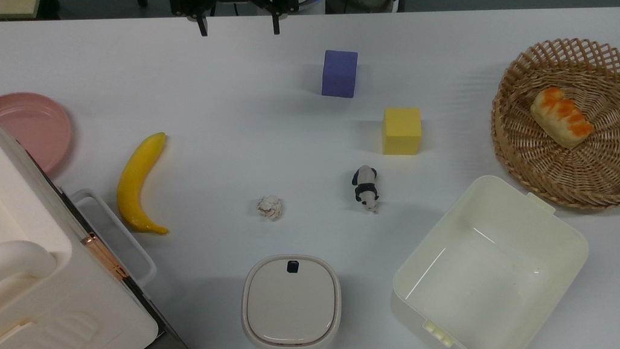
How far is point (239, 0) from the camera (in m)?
0.637
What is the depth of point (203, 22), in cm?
68.2
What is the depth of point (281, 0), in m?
0.655
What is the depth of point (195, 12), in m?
0.650
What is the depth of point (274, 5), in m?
0.648
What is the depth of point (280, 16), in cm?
67.3
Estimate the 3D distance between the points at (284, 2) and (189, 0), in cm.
11.5
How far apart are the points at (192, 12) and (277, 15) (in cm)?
10.2
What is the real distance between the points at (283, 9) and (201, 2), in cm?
9.8
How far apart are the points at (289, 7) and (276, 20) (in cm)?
3.0
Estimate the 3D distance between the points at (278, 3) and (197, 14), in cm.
9.9
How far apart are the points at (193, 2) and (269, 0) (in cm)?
9.4
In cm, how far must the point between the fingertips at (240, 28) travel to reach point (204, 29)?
4.7
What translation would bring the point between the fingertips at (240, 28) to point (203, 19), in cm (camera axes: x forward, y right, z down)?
-1.8, -4.4, -0.5
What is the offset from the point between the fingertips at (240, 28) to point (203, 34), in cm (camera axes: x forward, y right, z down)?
-1.0, -4.6, 1.1
